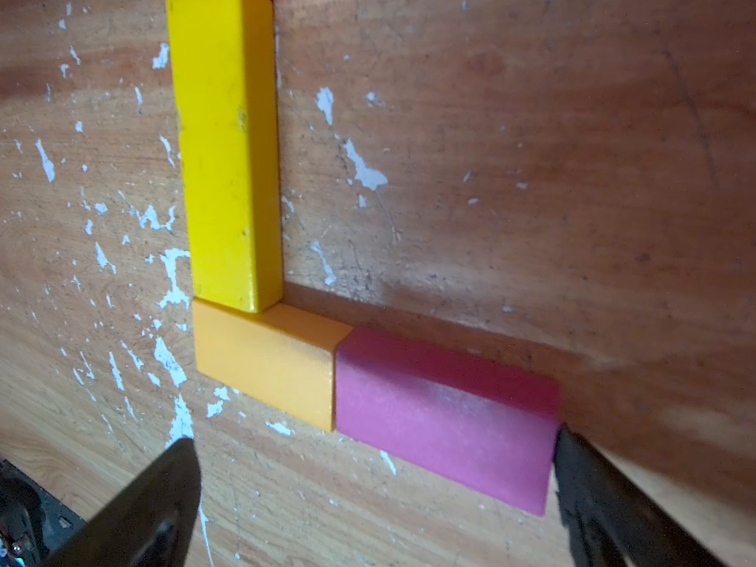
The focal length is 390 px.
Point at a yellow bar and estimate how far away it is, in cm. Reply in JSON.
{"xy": [220, 22], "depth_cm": 11.0}
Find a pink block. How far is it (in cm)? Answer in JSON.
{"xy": [461, 413], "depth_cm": 10.1}
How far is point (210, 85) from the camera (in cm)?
11.6
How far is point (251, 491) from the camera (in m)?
0.173
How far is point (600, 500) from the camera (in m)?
0.077
